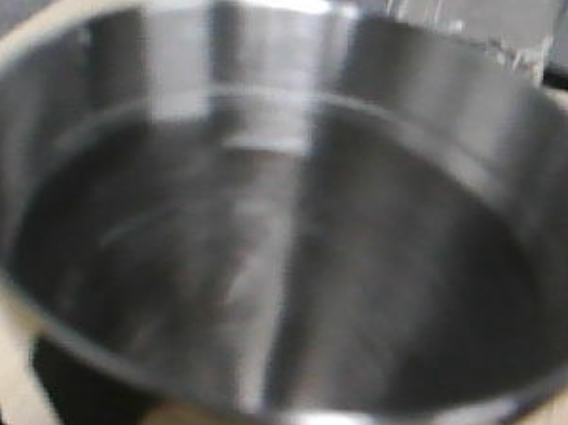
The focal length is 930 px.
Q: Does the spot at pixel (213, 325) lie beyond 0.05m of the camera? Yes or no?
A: yes
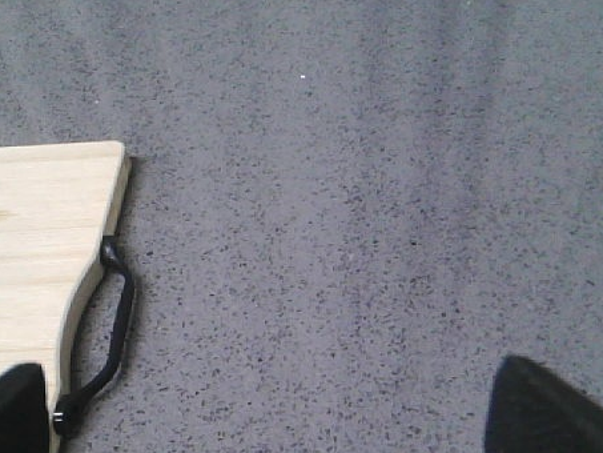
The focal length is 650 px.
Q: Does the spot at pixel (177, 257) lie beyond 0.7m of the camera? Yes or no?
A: no
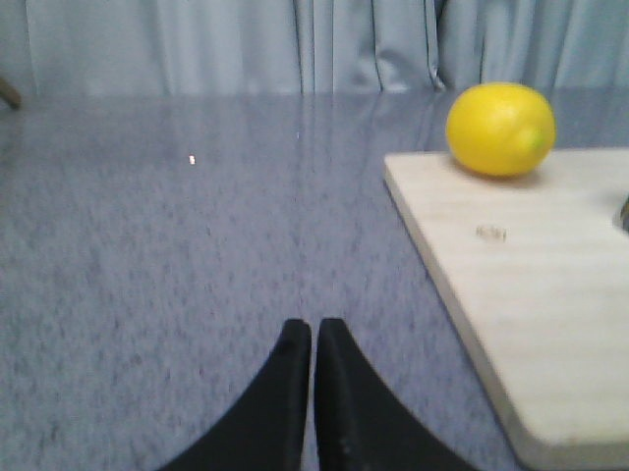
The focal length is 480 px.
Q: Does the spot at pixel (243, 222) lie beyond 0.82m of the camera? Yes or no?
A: no
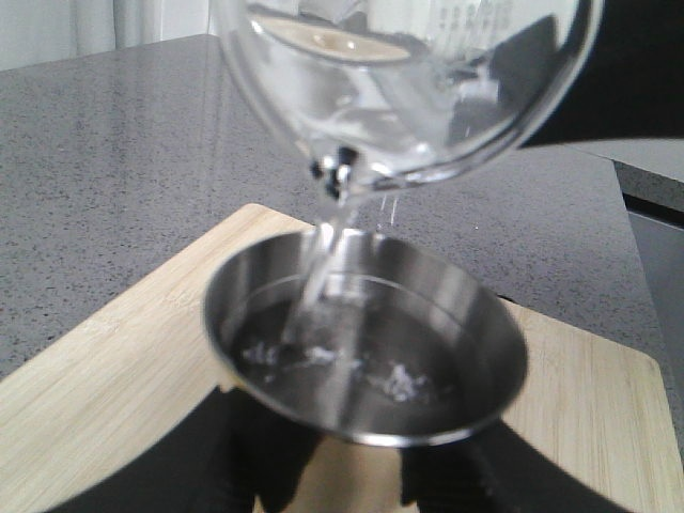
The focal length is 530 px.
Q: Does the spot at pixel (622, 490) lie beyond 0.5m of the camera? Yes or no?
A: no
